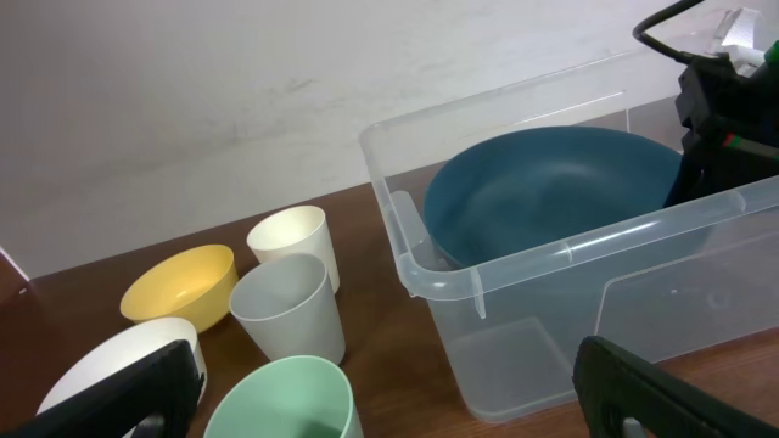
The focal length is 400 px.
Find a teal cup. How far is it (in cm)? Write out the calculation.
Location: (290, 402)
Edge pixels: (225, 396), (352, 396)
Size in the image = 352 - 225 = 127 px
True size ≈ 7.0 cm
Depth = focal length * true size / size in the image = 400 * 7.0 / 127 = 22.0 cm
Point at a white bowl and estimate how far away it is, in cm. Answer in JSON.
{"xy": [147, 336], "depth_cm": 35.6}
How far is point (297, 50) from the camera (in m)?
0.533
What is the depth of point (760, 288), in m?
0.230
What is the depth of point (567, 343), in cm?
21.9
